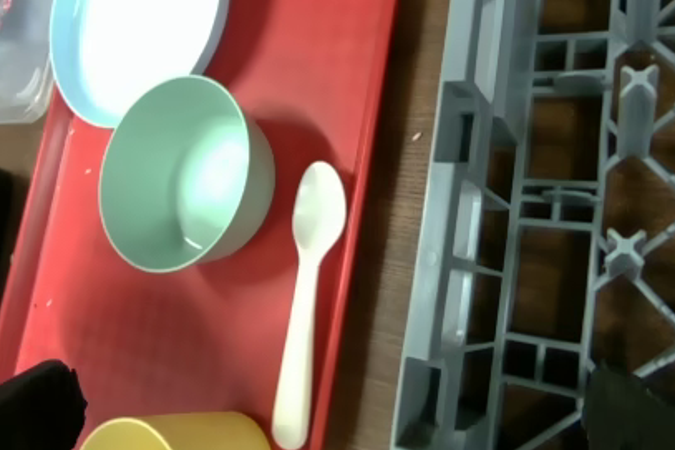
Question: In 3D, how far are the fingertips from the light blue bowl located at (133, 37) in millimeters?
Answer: 395

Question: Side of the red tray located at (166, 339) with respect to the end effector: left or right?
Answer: left

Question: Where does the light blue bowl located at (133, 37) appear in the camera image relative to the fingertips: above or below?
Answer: above

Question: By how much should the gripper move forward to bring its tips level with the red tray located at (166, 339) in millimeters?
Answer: 210

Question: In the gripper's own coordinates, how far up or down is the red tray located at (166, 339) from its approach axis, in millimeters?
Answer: 166 down

